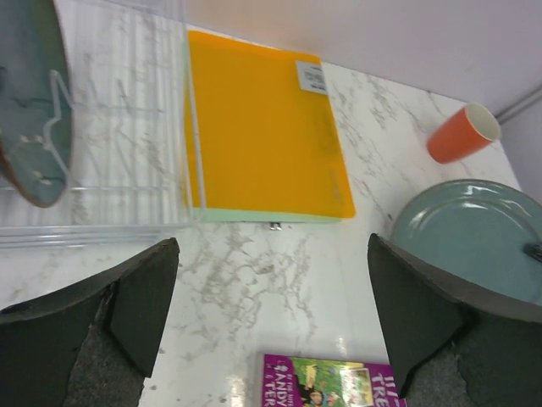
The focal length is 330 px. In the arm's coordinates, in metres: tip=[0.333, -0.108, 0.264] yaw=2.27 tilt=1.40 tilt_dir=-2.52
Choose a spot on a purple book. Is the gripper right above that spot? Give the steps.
Purple book: at (296, 381)
Spot straight below the gripper: (186, 327)
Offset right in the image ≈ 0.117 m
Offset up in the image ≈ -0.052 m
Image right, in the arm's axes = (cos(yaw), sin(yaw)) = (cos(2.27), sin(2.27)) = (-0.644, 0.765)
Image up, in the arm's axes = (-sin(yaw), cos(yaw)) = (-0.765, -0.644)
Move = offset right · image right + offset up · image up = 0.117 · (-0.644, 0.765) + (-0.052) · (-0.765, -0.644) = (-0.036, 0.123) m
Goal = tip + move = (0.333, -0.108) + (-0.036, 0.123) = (0.297, 0.015) m
Distance to move = √((-0.036)² + 0.123²) = 0.128 m
Lined up (within 0.02 m)? 0.128 ≥ 0.02, so no
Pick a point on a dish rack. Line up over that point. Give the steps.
Dish rack: at (129, 192)
Spot straight below the gripper: (186, 327)
Offset right in the image ≈ -0.086 m
Offset up in the image ≈ 0.144 m
Image right, in the arm's axes = (cos(yaw), sin(yaw)) = (cos(2.27), sin(2.27)) = (-0.644, 0.765)
Image up, in the arm's axes = (-sin(yaw), cos(yaw)) = (-0.765, -0.644)
Move = offset right · image right + offset up · image up = -0.086 · (-0.644, 0.765) + 0.144 · (-0.765, -0.644) = (-0.055, -0.159) m
Goal = tip + move = (0.333, -0.108) + (-0.055, -0.159) = (0.278, -0.267) m
Distance to move = √((-0.055)² + (-0.159)²) = 0.168 m
Lined up already (within 0.02 m)? 0.168 ≥ 0.02, so no
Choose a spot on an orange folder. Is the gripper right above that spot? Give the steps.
Orange folder: at (272, 156)
Spot straight below the gripper: (186, 327)
Offset right in the image ≈ 0.087 m
Offset up in the image ≈ 0.230 m
Image right, in the arm's axes = (cos(yaw), sin(yaw)) = (cos(2.27), sin(2.27)) = (-0.644, 0.765)
Image up, in the arm's axes = (-sin(yaw), cos(yaw)) = (-0.765, -0.644)
Move = offset right · image right + offset up · image up = 0.087 · (-0.644, 0.765) + 0.230 · (-0.765, -0.644) = (-0.232, -0.082) m
Goal = tip + move = (0.333, -0.108) + (-0.232, -0.082) = (0.101, -0.190) m
Distance to move = √((-0.232)² + (-0.082)²) = 0.246 m
Lined up (within 0.02 m)? 0.246 ≥ 0.02, so no
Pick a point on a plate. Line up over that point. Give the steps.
Plate: at (467, 226)
Spot straight below the gripper: (186, 327)
Offset right in the image ≈ 0.372 m
Offset up in the image ≈ 0.146 m
Image right, in the arm's axes = (cos(yaw), sin(yaw)) = (cos(2.27), sin(2.27)) = (-0.644, 0.765)
Image up, in the arm's axes = (-sin(yaw), cos(yaw)) = (-0.765, -0.644)
Move = offset right · image right + offset up · image up = 0.372 · (-0.644, 0.765) + 0.146 · (-0.765, -0.644) = (-0.351, 0.191) m
Goal = tip + move = (0.333, -0.108) + (-0.351, 0.191) = (-0.018, 0.083) m
Distance to move = √((-0.351)² + 0.191²) = 0.400 m
Lined up already (within 0.02 m)? 0.400 ≥ 0.02, so no
